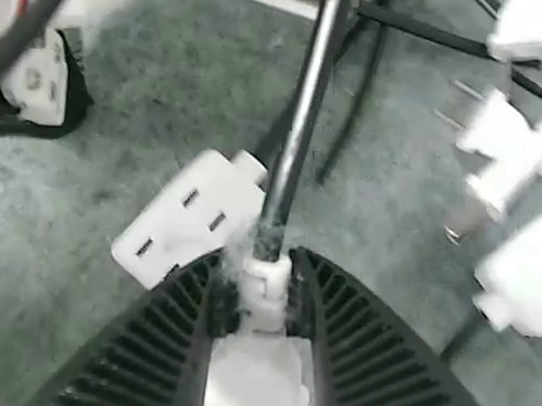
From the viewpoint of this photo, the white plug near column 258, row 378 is 13.0 centimeters away.
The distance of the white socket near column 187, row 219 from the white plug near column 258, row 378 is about 8.2 centimeters.
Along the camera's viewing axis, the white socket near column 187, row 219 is 20.1 centimeters out.
